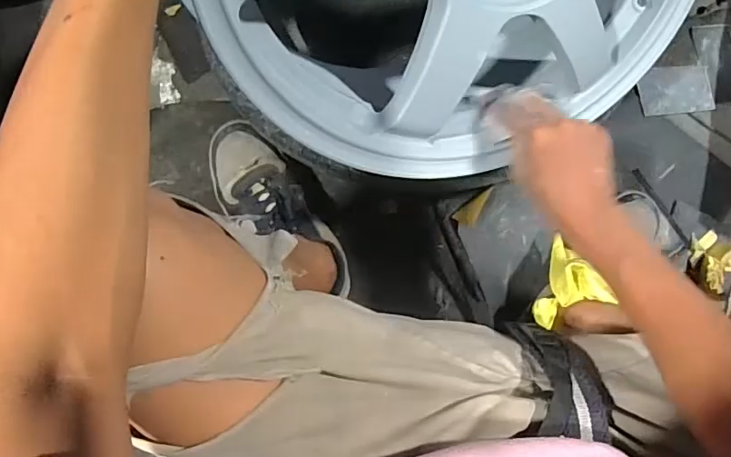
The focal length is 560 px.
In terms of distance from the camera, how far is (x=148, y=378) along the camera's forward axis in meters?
0.258

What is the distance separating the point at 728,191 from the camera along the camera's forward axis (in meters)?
0.702

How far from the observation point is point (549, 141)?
1.388 ft

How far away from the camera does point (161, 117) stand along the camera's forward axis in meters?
0.755

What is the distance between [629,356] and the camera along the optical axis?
461 millimetres

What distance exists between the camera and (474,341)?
1.494 ft

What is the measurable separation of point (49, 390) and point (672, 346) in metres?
0.382

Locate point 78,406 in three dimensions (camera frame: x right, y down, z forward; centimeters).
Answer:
(-11.3, 6.2, 18.7)

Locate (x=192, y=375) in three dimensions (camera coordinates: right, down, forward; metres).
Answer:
(-0.090, 0.071, 0.268)

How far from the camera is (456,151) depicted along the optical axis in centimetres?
49.3

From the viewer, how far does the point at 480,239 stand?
704mm

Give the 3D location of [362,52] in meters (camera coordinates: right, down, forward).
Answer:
(-0.008, -0.229, 0.698)

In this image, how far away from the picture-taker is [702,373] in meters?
0.327
